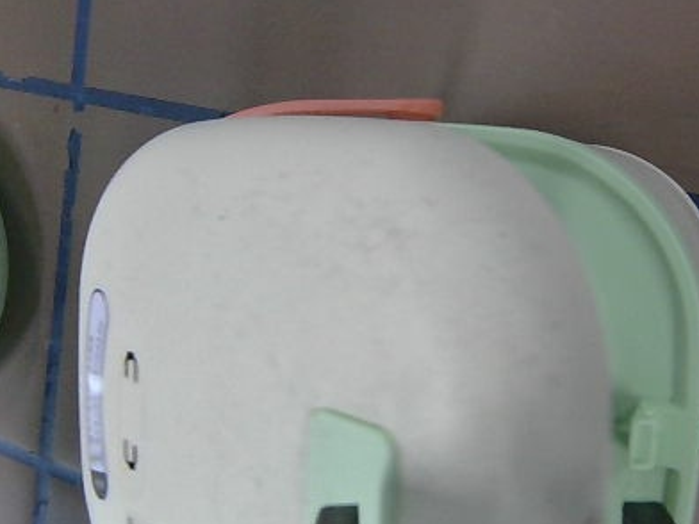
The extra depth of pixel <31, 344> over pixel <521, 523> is 392 millimetres.
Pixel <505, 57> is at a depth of 383 millimetres.
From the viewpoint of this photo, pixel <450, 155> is 178 millimetres away.
